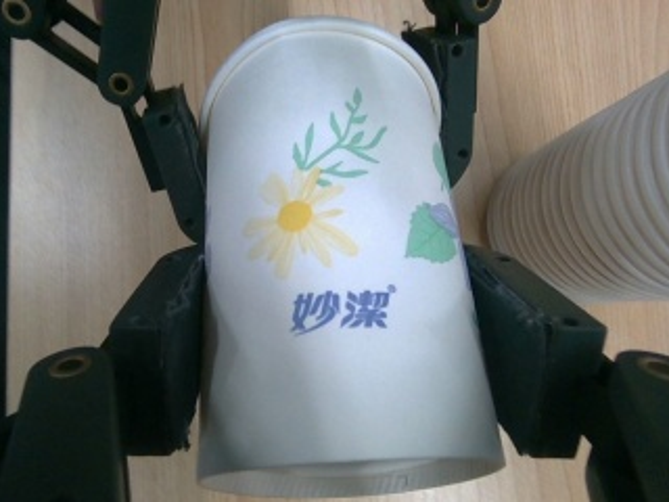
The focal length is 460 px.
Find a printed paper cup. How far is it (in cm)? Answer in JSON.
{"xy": [341, 291], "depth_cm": 6.8}
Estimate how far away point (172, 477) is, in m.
0.188
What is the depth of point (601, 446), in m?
0.065
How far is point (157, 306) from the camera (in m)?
0.069
